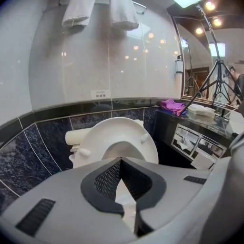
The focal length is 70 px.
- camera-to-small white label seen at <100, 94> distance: 0.351 meters.
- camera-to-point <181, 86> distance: 0.556 meters.
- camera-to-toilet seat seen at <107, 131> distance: 0.217 meters.
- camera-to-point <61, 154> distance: 0.379 meters.
